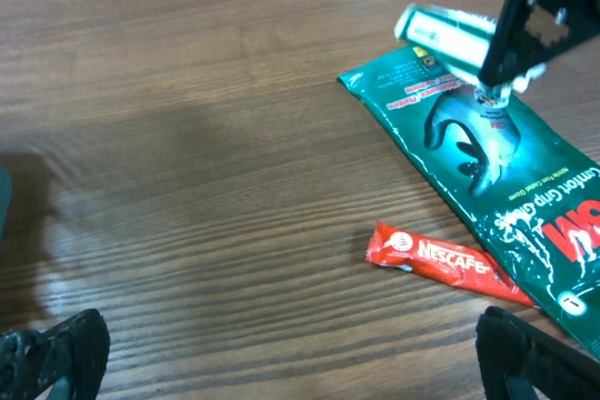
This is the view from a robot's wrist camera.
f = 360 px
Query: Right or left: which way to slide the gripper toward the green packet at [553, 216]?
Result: Right.
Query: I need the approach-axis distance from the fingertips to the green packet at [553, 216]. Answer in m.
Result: Roughly 0.160m.
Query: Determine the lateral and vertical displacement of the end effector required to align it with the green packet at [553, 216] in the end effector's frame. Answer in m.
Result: 0.190m right; 0.053m down.
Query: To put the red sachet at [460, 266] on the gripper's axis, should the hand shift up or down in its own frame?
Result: Down.
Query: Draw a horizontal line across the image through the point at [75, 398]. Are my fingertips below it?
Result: No.
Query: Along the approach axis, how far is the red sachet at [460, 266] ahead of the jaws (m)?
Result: Roughly 0.130m.
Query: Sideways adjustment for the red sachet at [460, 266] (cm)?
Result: 11.3cm right.
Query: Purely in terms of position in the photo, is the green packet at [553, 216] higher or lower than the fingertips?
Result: Higher.
